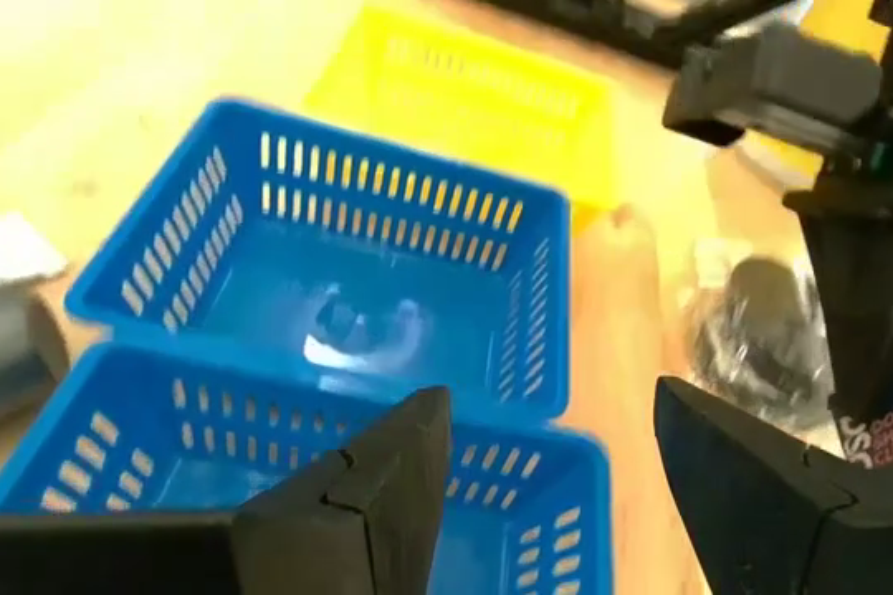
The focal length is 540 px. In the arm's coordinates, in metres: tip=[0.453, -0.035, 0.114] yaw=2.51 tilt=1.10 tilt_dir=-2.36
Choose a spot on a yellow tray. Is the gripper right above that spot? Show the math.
Yellow tray: pixel (439, 90)
Where the gripper would land: (438, 556)
Offset right in the image ≈ -0.028 m
Offset up in the image ≈ 0.251 m
Image right, in the arm's axes = (cos(yaw), sin(yaw)) = (cos(2.51), sin(2.51)) = (-0.807, 0.590)
Image up, in the arm's axes = (-sin(yaw), cos(yaw)) = (-0.590, -0.807)
Move = offset right × image right + offset up × image up = -0.028 × (-0.807, 0.590) + 0.251 × (-0.590, -0.807) = (-0.125, -0.219) m
Target = tip + move = (0.453, -0.035) + (-0.125, -0.219) = (0.328, -0.254) m
Distance to move = √((-0.125)² + (-0.219)²) = 0.252 m
Lined up (within 0.02 m)? 0.252 ≥ 0.02, so no
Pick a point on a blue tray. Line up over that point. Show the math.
Blue tray: pixel (328, 248)
Where the gripper would land: (438, 556)
Offset right in the image ≈ -0.065 m
Offset up in the image ≈ 0.132 m
Image right, in the arm's axes = (cos(yaw), sin(yaw)) = (cos(2.51), sin(2.51)) = (-0.807, 0.590)
Image up, in the arm's axes = (-sin(yaw), cos(yaw)) = (-0.590, -0.807)
Move = offset right × image right + offset up × image up = -0.065 × (-0.807, 0.590) + 0.132 × (-0.590, -0.807) = (-0.025, -0.145) m
Target = tip + move = (0.453, -0.035) + (-0.025, -0.145) = (0.428, -0.180) m
Distance to move = √((-0.025)² + (-0.145)²) = 0.147 m
Lined up before the move (within 0.02 m)? 0.147 ≥ 0.02, so no
